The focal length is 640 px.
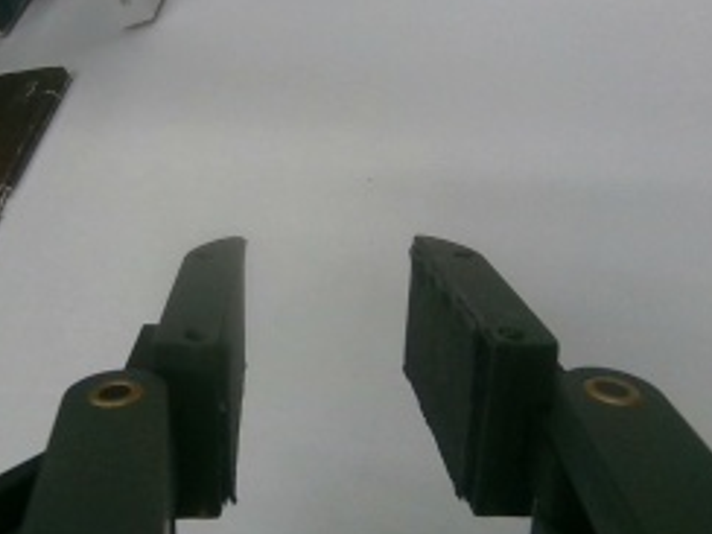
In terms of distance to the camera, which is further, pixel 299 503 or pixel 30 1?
pixel 30 1

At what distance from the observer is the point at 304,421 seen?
6.45 inches

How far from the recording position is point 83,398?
6.6cm

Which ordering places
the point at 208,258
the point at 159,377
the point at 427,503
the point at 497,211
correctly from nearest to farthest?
the point at 159,377 → the point at 208,258 → the point at 427,503 → the point at 497,211

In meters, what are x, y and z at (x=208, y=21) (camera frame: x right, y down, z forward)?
(-0.064, -0.107, 0.268)

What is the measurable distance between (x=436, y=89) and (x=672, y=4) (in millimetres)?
80

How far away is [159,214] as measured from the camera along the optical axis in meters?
0.21

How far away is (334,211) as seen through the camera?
0.20 metres

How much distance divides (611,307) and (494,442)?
0.10 m

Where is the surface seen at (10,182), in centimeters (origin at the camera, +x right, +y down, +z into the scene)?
(-13.7, -3.3, 23.5)

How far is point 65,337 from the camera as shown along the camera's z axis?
192mm

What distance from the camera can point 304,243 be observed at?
0.19 meters

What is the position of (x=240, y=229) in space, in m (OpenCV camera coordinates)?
(-0.038, -0.012, 0.202)

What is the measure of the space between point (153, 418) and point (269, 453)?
10.2 centimetres

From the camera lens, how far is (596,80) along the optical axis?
0.21 meters

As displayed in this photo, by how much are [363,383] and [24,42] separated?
252 millimetres

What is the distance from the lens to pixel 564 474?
7.2 cm

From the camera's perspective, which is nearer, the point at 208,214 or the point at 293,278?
the point at 293,278

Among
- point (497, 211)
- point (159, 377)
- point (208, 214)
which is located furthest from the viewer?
point (208, 214)

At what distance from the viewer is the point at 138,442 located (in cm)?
6.0

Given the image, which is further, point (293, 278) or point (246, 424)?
point (293, 278)

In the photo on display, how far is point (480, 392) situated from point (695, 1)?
196mm

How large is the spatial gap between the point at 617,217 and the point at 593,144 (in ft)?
0.09
